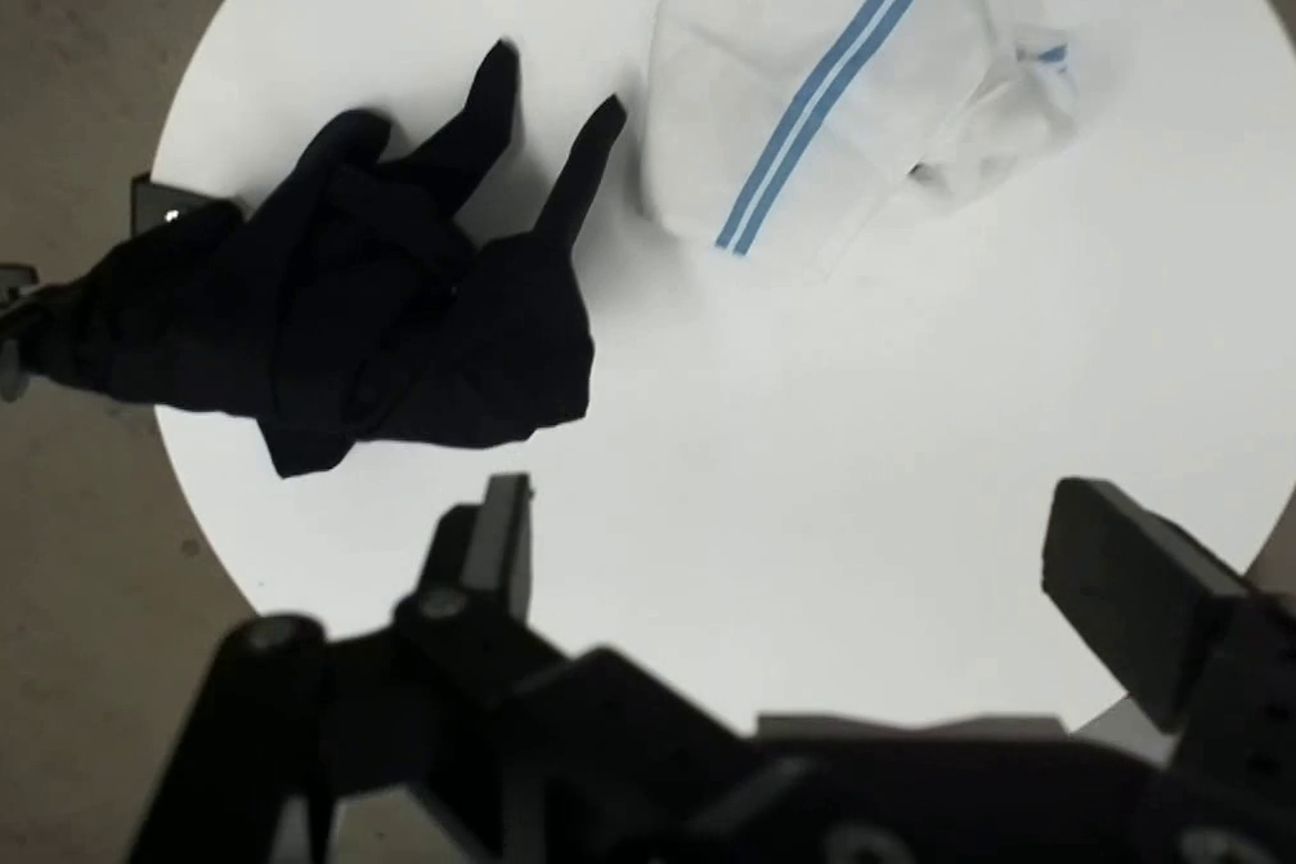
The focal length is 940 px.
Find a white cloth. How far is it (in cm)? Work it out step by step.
Pixel: (860, 63)
Endpoints: (649, 101), (1073, 101)
Apparent size = 1073 − 649 = 424 px
Physical size ≈ 27.0 cm
Distance from the camera = focal length × physical size ÷ apparent size = 940 × 27.0 ÷ 424 = 59.9 cm
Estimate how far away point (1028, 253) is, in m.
0.67
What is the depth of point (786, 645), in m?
0.84
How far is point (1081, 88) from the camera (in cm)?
62.7
